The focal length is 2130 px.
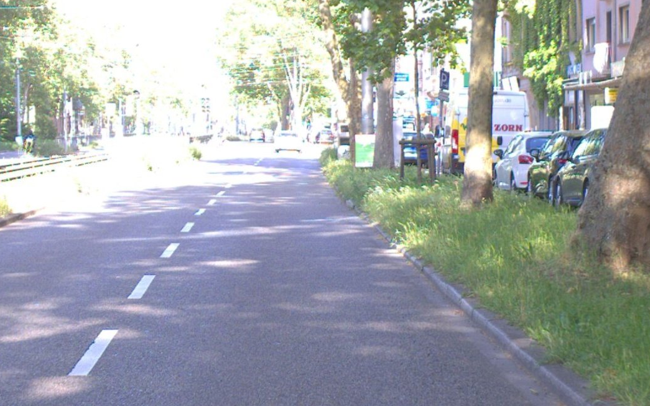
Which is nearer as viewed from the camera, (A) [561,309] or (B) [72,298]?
(A) [561,309]

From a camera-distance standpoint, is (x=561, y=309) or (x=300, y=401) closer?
(x=300, y=401)

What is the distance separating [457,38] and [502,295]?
24.1m

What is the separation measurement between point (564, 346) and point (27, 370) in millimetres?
3448

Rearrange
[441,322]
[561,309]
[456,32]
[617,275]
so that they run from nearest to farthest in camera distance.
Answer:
[561,309]
[441,322]
[617,275]
[456,32]

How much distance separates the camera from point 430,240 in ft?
83.5

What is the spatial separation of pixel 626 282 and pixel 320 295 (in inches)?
116

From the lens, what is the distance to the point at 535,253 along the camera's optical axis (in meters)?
20.7

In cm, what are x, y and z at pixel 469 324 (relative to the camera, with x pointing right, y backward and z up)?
(113, -1673, -95)

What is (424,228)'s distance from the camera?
2676 cm

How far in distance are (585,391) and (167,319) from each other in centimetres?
571

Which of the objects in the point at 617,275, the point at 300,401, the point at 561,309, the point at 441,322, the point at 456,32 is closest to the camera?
the point at 300,401

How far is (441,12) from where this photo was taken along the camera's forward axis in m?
42.8

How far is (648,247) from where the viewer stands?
18975 millimetres

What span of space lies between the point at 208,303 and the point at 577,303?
4.18 m

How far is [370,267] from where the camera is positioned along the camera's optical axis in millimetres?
23180

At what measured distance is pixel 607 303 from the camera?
49.8 feet

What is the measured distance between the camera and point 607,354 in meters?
12.7

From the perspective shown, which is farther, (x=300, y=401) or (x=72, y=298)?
(x=72, y=298)

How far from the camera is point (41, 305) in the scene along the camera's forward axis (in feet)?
59.4

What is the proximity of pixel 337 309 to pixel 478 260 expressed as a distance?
2.60 metres

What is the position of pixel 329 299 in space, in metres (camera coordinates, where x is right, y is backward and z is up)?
(0.04, -18.87, -0.85)

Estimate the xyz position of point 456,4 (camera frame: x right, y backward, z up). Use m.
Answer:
(2.66, -42.85, 3.96)
